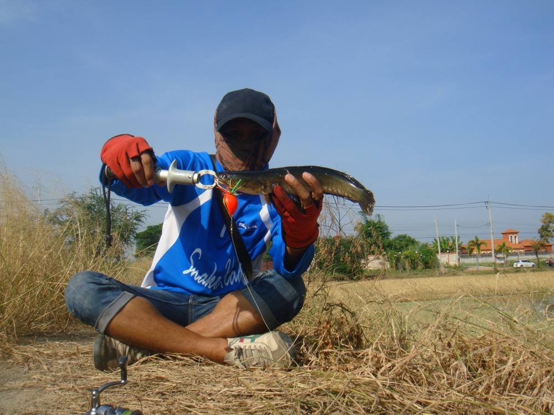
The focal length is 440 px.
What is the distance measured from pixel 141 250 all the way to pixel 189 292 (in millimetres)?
3126

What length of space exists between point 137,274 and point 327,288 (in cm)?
369

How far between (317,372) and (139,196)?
1510mm

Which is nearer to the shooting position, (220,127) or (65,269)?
(220,127)

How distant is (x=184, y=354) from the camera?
2.37 m

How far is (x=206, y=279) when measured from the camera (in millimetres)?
2834

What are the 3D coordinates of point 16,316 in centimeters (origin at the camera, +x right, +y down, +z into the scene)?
(-193, 81, 329)

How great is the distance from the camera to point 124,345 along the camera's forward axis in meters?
2.38

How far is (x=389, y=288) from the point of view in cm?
502

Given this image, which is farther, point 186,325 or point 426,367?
point 186,325

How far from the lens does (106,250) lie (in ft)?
17.5

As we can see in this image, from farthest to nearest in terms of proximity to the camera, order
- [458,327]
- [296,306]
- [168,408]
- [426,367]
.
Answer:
[296,306] > [458,327] > [426,367] > [168,408]

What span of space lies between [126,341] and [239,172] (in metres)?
1.08

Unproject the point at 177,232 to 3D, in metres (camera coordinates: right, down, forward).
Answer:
(-0.65, 0.16, 2.90)

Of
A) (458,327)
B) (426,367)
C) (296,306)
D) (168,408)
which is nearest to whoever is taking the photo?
(168,408)

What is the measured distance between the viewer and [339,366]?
2.06 meters

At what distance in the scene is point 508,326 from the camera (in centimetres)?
233

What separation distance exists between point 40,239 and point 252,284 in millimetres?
2527

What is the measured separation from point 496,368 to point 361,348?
0.75m

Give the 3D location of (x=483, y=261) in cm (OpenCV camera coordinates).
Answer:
(3607, 944, 7744)

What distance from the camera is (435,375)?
1.81m

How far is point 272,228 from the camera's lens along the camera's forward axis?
3.01 metres

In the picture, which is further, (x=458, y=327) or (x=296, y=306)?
(x=296, y=306)
